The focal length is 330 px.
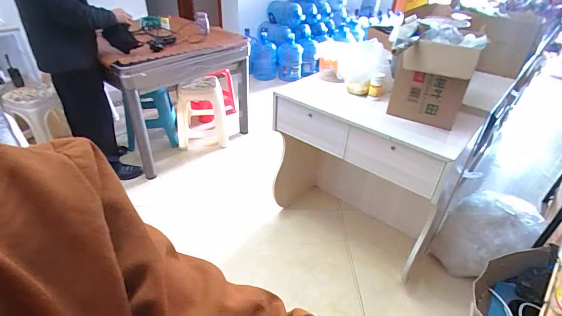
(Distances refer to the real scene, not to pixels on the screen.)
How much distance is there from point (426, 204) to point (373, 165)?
0.672 m

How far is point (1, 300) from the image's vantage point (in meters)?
0.132

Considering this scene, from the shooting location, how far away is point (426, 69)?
1151mm

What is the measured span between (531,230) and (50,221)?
1.782m

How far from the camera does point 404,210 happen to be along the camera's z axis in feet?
5.989

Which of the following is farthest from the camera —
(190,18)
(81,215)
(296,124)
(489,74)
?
(190,18)

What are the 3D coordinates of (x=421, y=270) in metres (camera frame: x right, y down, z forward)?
(0.712, 0.572, 1.609)

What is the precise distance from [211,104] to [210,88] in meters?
0.162

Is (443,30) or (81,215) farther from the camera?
(443,30)

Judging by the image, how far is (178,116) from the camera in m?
2.428

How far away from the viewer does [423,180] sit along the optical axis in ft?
3.877

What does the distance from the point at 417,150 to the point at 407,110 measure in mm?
219

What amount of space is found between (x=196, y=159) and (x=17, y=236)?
7.805 ft

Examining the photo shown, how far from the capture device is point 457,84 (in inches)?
45.77

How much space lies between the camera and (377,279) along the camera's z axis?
1.614 m

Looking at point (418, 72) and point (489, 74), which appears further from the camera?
point (489, 74)

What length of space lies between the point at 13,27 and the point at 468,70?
246.1 centimetres

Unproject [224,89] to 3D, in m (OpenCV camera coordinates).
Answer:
(-0.474, -0.580, 2.807)

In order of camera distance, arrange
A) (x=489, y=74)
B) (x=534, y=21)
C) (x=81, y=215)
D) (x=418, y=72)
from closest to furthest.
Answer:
(x=81, y=215)
(x=418, y=72)
(x=534, y=21)
(x=489, y=74)

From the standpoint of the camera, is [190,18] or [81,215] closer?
[81,215]

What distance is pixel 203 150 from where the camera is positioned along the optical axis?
2407mm

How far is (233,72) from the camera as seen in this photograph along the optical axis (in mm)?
2798

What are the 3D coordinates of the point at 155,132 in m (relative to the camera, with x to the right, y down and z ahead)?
(-0.898, -0.182, 2.376)
